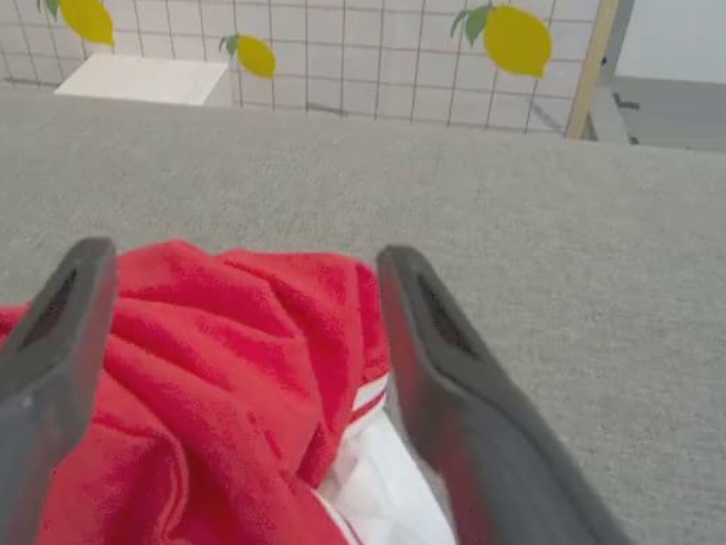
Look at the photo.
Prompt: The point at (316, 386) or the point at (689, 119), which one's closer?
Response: point at (316, 386)

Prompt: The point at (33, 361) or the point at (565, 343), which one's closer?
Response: point at (33, 361)

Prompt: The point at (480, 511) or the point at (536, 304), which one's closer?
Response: point at (480, 511)

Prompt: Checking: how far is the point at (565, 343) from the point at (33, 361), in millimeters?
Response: 230

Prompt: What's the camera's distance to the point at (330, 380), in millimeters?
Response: 205

